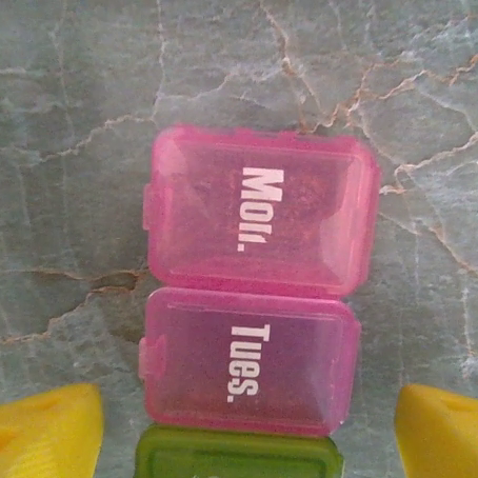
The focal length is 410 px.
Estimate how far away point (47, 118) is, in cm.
9.2
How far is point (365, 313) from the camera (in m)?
0.098
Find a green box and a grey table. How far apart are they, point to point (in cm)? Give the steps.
Green box: pixel (239, 467), depth ≈ 8.6 cm
Grey table: pixel (35, 126), depth ≈ 9.2 cm
Difference in the image plane ≈ 8.7 cm
Depth difference = 9.2 − 8.6 = 0.6 cm
Distance = √(difference in the image plane² + depth difference²) = √(8.7² + 0.6²) = 8.7 cm
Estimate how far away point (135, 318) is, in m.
0.100
